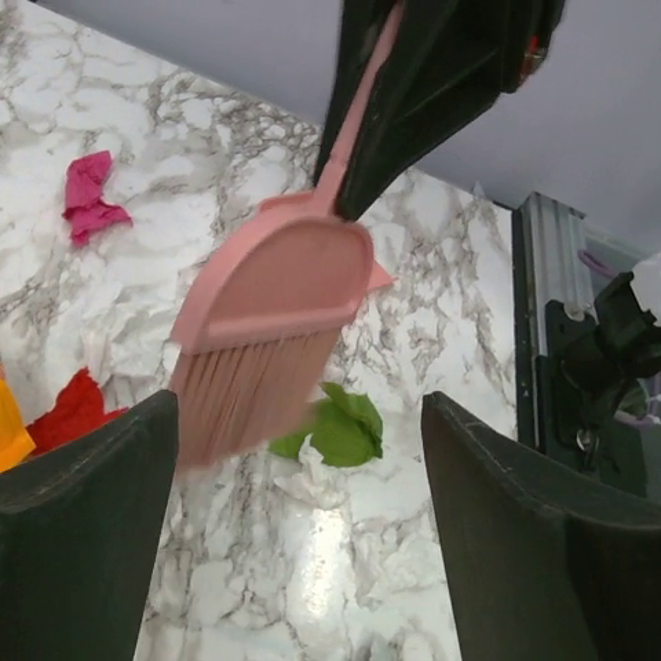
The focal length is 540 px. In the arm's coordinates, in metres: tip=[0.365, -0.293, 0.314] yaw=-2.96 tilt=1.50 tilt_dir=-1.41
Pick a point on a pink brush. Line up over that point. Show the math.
Pink brush: at (269, 306)
Going straight down, the gripper lands at: (189, 596)
Offset right in the image ≈ -0.006 m, ignoring height (the point only appears right of the landing spot because of the viewpoint)
Offset up in the image ≈ 0.054 m
Image right, in the arm's axes = (cos(yaw), sin(yaw)) = (cos(-2.96), sin(-2.96)) = (-0.984, -0.181)
Image up, in the arm's axes = (-sin(yaw), cos(yaw)) = (0.181, -0.984)
Move = offset right * image right + offset up * image up = -0.006 * (-0.984, -0.181) + 0.054 * (0.181, -0.984) = (0.016, -0.052) m
New position = tip + move = (0.365, -0.293) + (0.016, -0.052) = (0.381, -0.345) m
Distance to move = sqrt(0.016^2 + (-0.052)^2) = 0.054 m
Lined up already (within 0.02 m)? 0.054 >= 0.02, so no
